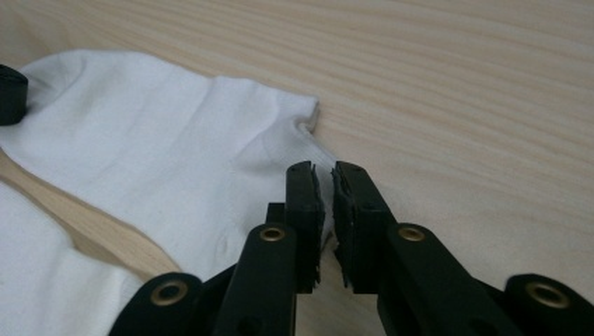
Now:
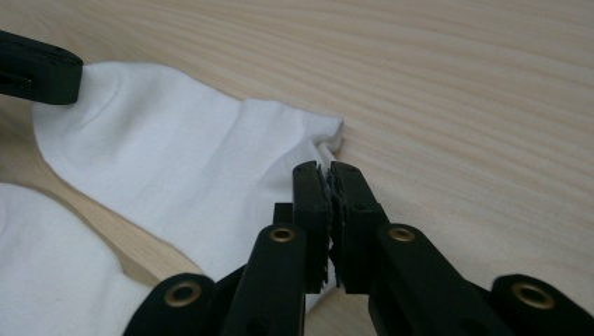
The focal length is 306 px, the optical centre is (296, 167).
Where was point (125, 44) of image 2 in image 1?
[80, 20]
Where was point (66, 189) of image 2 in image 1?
[14, 169]
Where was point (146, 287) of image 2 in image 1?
[100, 263]
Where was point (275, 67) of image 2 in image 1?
[237, 40]
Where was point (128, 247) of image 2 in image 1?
[82, 224]
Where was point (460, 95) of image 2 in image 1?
[422, 61]
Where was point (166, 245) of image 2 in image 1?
[122, 220]
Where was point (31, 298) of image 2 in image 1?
out of view
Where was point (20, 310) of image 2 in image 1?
out of view
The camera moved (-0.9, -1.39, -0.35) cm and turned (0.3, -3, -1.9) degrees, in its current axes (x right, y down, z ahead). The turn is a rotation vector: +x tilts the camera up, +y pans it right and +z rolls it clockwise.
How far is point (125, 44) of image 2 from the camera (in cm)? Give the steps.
Match in image 1: (80, 20)
Lens distortion: small
Without the rotation = (80, 20) rotated by (-0.3, 3, 1.9) degrees = (108, 20)
Parallax in y = 20 − 44 = -24 px
Pixels from centre = 20 − 167 = -147 px
Depth = (focal length × move down − pixels from centre × move ahead) / parallax = (306 × (-1.39) − (-147) × (-0.35)) / (-24) = (-425.34 − 51.45) / (-24) = -476.79 / (-24) = 19.9 cm
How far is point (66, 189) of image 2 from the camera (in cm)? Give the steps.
Match in image 1: (14, 169)
Lens distortion: small
Without the rotation = (14, 169) rotated by (-0.3, 3, 1.9) degrees = (42, 162)
Parallax in y = 162 − 189 = -27 px
Pixels from centre = 162 − 167 = -5 px
Depth = (focal length × move down − pixels from centre × move ahead) / parallax = (306 × (-1.39) − (-5) × (-0.35)) / (-27) = (-425.34 − 1.75) / (-27) = -427.09 / (-27) = 15.8 cm
